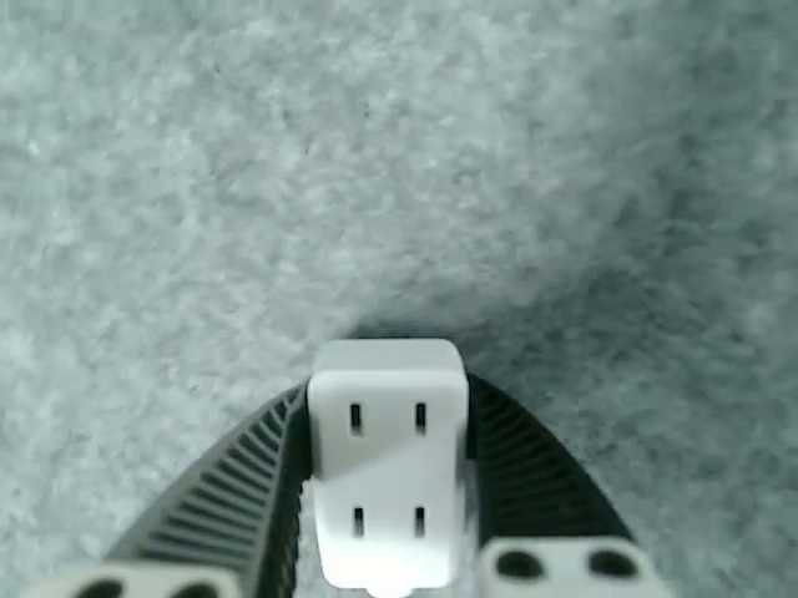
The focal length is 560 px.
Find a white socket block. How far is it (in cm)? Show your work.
Position in the image: (385, 436)
Endpoints: (312, 468), (461, 468)
Apparent size = 461 − 312 = 149 px
Real size ≈ 2.9 cm
Distance from the camera = focal length × real size ÷ apparent size = 560 × 2.9 ÷ 149 = 10.9 cm
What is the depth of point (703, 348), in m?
0.12
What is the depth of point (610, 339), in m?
0.12
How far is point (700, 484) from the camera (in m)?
0.12
